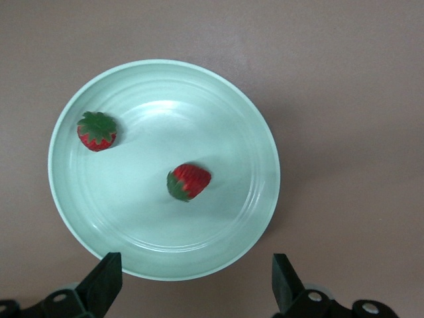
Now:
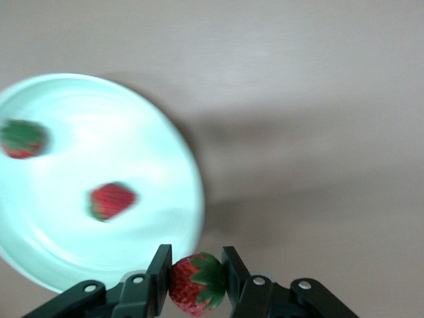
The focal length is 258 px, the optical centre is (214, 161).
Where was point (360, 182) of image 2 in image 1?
[414, 139]
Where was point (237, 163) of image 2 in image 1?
[303, 134]
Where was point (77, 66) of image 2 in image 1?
[145, 55]
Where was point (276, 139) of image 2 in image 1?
[338, 107]
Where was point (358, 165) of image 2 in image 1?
[412, 124]
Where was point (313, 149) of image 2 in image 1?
[371, 113]
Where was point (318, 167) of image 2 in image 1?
[376, 129]
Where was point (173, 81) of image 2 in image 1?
[241, 62]
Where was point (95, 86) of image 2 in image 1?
[172, 71]
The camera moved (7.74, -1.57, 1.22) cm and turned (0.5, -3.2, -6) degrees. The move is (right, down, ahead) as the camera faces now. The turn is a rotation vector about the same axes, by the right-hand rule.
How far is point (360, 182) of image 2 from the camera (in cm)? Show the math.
Same point in image 1: (414, 139)
Lens distortion: small
Without the rotation = (414, 139) rotated by (-0.5, 3.2, 6) degrees = (439, 163)
Parallax in x = 439 - 360 = 79 px
Pixels from centre = 439 - 214 = 225 px
Depth = (focal length * move right - pixels from centre * move ahead) / parallax = (258 * 7.74 - 225 * 1.22) / 79 = (1996.92 - 274.5) / 79 = 1722.42 / 79 = 21.8 cm
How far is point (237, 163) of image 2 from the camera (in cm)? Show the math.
Same point in image 1: (303, 134)
Lens distortion: small
Without the rotation = (303, 134) rotated by (-0.5, 3.2, 6) degrees = (322, 146)
Parallax in x = 322 - 237 = 85 px
Pixels from centre = 322 - 214 = 108 px
Depth = (focal length * move right - pixels from centre * move ahead) / parallax = (258 * 7.74 - 108 * 1.22) / 85 = (1996.92 - 131.76) / 85 = 1865.16 / 85 = 21.9 cm
